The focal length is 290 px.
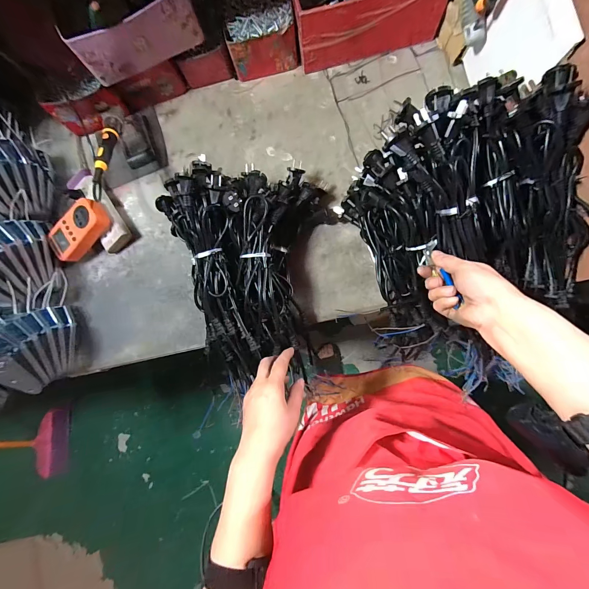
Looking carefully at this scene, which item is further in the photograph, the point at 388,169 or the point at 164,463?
the point at 164,463

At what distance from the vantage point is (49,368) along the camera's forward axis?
54.0cm

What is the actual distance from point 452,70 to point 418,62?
0.07m

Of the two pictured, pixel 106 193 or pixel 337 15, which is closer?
pixel 337 15

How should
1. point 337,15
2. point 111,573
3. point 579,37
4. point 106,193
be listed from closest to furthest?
point 579,37
point 337,15
point 106,193
point 111,573

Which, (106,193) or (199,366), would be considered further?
(199,366)

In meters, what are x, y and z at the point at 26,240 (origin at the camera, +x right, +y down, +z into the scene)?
(-0.496, -0.101, 0.542)

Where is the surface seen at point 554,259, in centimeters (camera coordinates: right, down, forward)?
(37.8, -5.0, 42.5)

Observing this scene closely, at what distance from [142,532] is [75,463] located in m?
0.43

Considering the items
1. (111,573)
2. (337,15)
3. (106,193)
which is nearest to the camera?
(337,15)

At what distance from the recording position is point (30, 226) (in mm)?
557

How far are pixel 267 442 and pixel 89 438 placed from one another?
1.46 meters

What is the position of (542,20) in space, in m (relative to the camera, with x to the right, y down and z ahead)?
(0.321, -0.354, 0.379)

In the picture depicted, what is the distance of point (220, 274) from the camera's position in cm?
47.9

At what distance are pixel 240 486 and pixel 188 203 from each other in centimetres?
38.3

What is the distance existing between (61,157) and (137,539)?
60.19 inches

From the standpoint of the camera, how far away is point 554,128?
0.36m

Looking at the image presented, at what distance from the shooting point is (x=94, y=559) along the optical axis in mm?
1363

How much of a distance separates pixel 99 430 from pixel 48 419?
212 mm

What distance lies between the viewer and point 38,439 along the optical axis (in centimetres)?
126.1

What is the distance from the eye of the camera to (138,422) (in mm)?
1390

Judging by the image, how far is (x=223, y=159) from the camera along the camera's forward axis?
60.0cm

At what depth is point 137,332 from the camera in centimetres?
59.1
